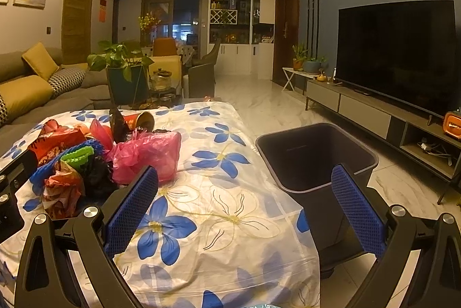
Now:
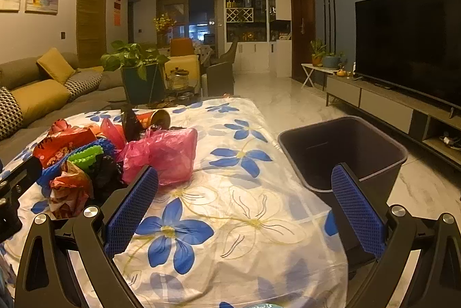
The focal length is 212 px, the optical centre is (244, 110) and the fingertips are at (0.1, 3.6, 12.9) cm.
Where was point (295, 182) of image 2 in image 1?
[271, 184]
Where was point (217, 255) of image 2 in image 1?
[200, 248]
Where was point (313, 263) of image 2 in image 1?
[287, 256]
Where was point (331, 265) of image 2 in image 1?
[304, 258]
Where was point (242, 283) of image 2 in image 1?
[224, 273]
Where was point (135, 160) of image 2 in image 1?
[125, 160]
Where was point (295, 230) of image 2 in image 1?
[270, 226]
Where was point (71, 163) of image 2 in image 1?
[64, 163]
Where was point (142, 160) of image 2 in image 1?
[132, 161]
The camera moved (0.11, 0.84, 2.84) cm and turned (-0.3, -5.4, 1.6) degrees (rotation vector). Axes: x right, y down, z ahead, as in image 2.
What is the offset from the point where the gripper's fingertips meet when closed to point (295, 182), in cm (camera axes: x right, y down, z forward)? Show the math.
In image 1: (271, 184)
Lens distortion: small
Without the rotation = (271, 184) rotated by (0.3, 5.4, -1.6) degrees = (294, 183)
Shift in x = 294 - 295 = -1 px, too small to triangulate
Estimated depth ≈ 30.6 cm
Right of the camera ≈ 7.8 cm
Down from the camera ≈ 11.1 cm
Offset = (right, down, depth) - fingertips = (7.8, 11.1, 30.6) - (0.1, 3.6, 12.9) = (7.7, 7.5, 17.7) cm
Between the fingers? no
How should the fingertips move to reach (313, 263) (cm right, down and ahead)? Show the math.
In image 1: (287, 256)
Lens distortion: too large to triangulate
Estimated depth ≈ 18.5 cm
Right of the camera ≈ 7.8 cm
Down from the camera ≈ 17.3 cm
Offset = (right, down, depth) - fingertips = (7.8, 17.3, 18.5) - (0.1, 3.6, 12.9) = (7.7, 13.7, 5.6) cm
Between the fingers? no
